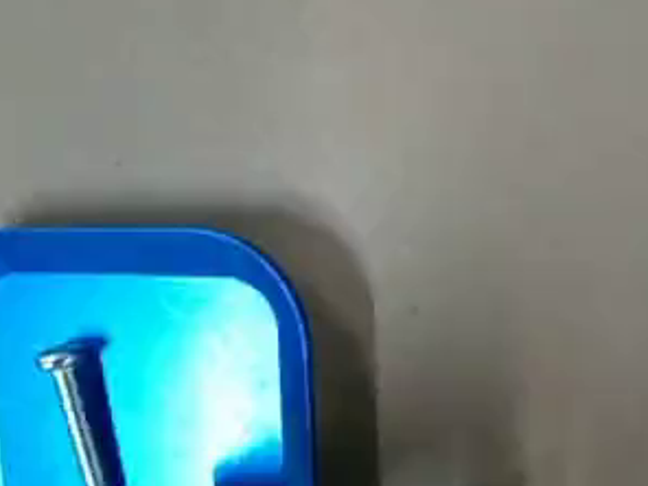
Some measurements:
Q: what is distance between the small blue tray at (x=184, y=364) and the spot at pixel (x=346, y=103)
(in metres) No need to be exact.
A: Roughly 0.06 metres.
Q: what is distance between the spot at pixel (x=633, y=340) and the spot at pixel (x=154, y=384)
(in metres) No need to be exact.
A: Roughly 0.09 metres.
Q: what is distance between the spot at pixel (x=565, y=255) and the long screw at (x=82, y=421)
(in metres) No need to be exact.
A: Roughly 0.10 metres.
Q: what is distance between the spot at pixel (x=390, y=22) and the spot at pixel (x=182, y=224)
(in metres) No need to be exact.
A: Roughly 0.06 metres.
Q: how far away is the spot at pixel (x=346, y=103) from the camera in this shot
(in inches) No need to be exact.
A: Roughly 6 inches.
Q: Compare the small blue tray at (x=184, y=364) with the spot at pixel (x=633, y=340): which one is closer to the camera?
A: The spot at pixel (x=633, y=340).
